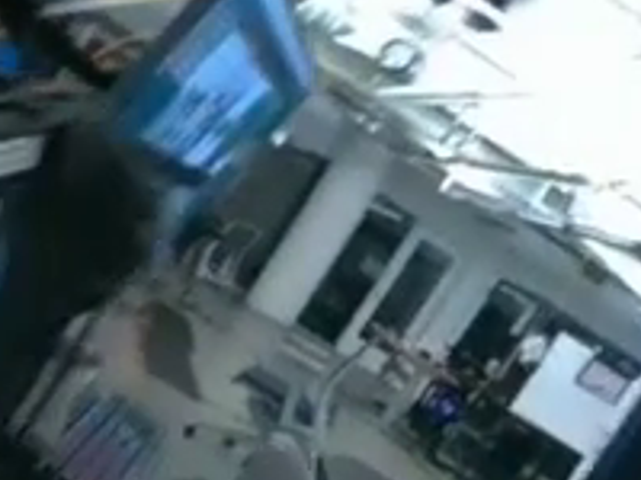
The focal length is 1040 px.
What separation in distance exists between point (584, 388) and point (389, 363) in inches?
28.54

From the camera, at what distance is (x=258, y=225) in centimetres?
383.3

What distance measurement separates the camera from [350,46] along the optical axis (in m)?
3.866

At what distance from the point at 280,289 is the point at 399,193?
565 millimetres

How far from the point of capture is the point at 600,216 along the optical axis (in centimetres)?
399.3

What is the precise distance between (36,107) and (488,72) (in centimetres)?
348.0

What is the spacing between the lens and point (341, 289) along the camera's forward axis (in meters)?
3.873

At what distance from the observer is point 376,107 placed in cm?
389.9

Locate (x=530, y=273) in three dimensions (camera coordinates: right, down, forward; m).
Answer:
(0.774, 0.132, 3.981)

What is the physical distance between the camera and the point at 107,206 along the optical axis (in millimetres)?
578

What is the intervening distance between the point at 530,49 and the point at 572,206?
0.599 metres

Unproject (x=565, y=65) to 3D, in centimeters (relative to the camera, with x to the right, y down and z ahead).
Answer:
(86.8, -62.0, 388.4)

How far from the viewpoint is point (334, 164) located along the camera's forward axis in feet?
12.759

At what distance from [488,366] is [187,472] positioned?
8.666 ft

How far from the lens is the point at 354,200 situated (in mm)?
3892

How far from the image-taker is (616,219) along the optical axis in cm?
399.6

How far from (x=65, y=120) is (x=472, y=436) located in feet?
11.399

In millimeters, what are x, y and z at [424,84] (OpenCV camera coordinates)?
(369, -561, 3898)
